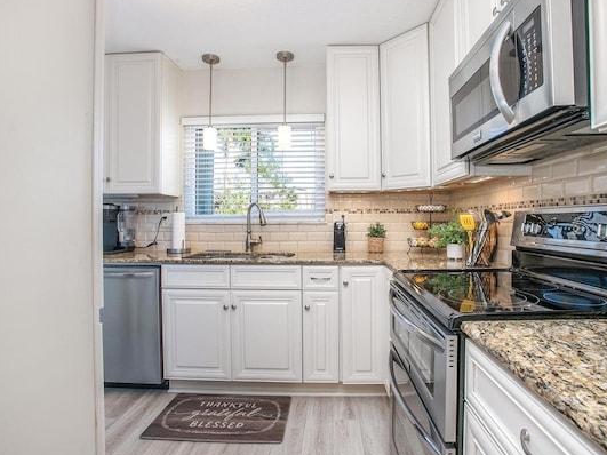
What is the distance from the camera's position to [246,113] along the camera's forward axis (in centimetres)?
295

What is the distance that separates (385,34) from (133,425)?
2.97 meters

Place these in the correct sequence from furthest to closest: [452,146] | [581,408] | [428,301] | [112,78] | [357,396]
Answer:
[112,78] > [357,396] > [452,146] > [428,301] > [581,408]

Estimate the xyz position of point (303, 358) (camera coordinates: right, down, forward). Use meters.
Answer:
(0.00, 0.87, 2.27)

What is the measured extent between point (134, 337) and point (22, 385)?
1.91 m

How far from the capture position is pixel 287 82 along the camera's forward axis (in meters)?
2.91

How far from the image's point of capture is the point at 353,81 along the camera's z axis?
8.27ft

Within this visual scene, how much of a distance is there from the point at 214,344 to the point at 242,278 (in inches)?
19.2

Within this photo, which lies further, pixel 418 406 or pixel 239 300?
pixel 239 300

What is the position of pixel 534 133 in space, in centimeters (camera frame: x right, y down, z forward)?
(76, -31, 107)

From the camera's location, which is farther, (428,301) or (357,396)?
(357,396)

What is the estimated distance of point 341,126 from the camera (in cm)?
253

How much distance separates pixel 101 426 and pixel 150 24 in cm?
239

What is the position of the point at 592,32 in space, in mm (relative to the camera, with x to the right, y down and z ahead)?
(690, -465, 768)

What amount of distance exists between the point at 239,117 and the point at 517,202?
2.22 metres

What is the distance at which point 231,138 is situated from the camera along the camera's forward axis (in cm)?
297

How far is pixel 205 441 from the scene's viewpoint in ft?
6.01

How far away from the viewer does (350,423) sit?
196 cm

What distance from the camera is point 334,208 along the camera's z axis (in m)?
2.82

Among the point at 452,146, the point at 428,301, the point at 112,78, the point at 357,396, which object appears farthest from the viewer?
the point at 112,78

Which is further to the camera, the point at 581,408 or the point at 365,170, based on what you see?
the point at 365,170

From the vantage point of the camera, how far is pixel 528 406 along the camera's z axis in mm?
560

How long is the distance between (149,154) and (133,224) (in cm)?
68
